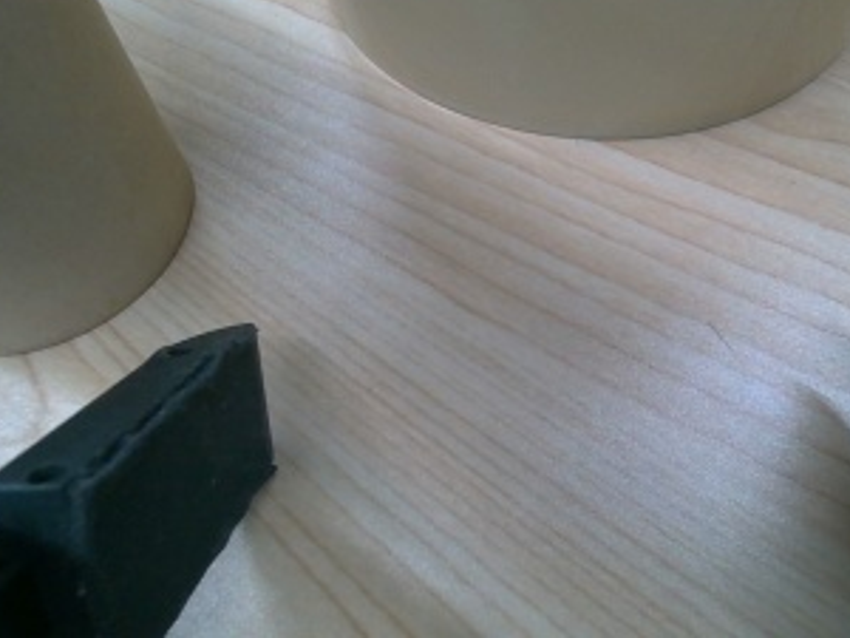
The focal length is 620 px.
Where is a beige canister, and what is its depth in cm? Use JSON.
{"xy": [607, 35], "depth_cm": 10.3}
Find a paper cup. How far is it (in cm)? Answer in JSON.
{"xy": [26, 157], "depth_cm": 8.1}
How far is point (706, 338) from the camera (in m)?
0.104
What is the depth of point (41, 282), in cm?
9.3
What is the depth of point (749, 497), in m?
0.092
